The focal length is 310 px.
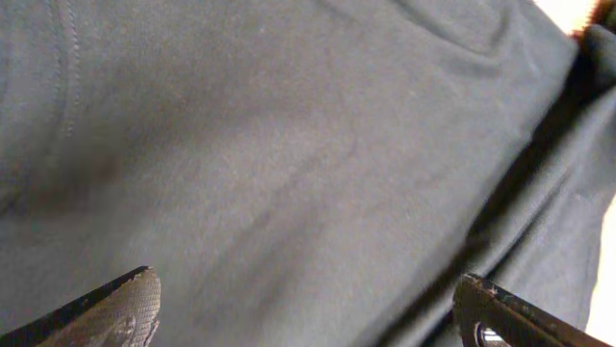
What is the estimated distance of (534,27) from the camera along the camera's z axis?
249 millimetres

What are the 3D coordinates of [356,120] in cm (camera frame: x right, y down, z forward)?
(2.8, -3.3, 18.7)

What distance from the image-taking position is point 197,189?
0.502ft

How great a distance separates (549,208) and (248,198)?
271mm

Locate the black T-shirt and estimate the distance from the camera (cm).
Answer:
(288, 145), 17.1 cm

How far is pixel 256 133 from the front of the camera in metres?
0.163

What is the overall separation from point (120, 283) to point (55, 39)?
0.110m

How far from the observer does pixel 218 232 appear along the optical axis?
159 millimetres

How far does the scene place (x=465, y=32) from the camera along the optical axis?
0.218 metres

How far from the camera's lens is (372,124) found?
19.2cm

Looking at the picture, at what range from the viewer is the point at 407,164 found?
0.206m

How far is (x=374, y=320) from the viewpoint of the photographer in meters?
0.204

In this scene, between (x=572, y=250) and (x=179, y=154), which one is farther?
(x=572, y=250)

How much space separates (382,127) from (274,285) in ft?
0.373

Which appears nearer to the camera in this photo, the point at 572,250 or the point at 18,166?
the point at 18,166

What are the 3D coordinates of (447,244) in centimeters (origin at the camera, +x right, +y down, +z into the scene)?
(10.0, 5.1, 22.7)

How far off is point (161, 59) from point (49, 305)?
0.383 ft

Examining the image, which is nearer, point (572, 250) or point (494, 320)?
point (494, 320)
